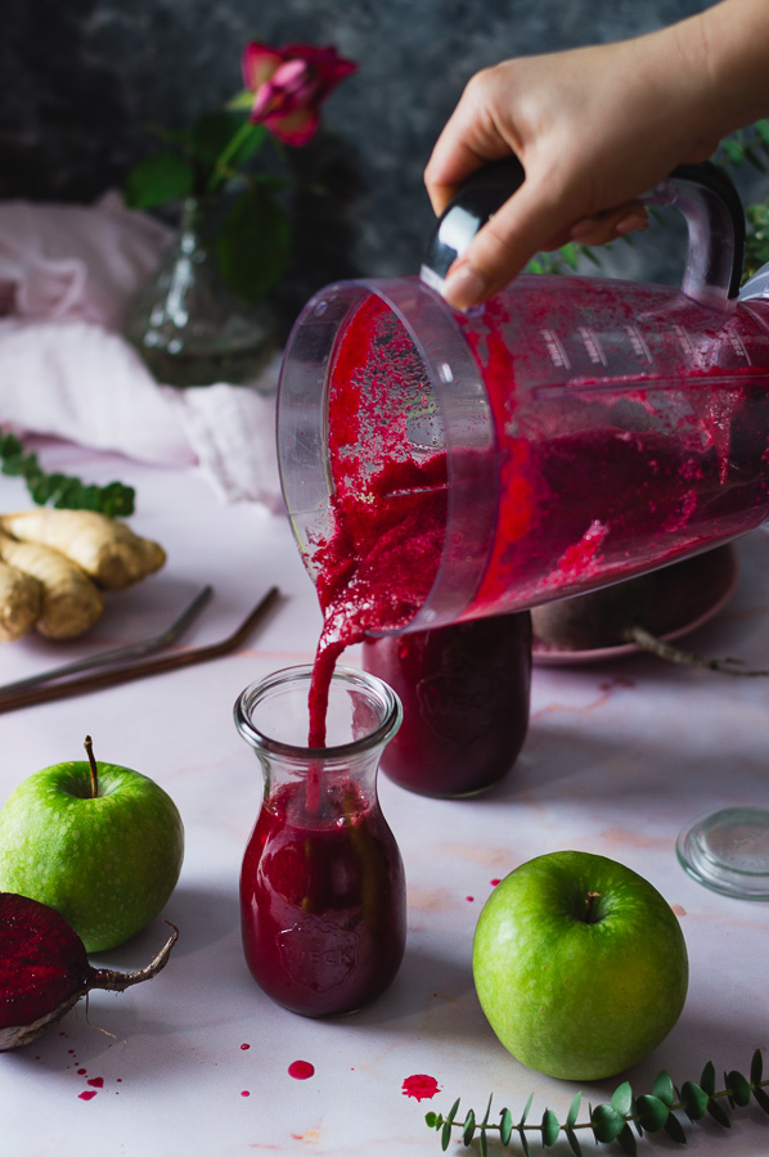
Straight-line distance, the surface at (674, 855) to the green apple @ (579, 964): 14.7 centimetres.
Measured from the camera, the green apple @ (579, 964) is 56.7 centimetres away.
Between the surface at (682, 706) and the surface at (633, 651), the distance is 3.7 centimetres.
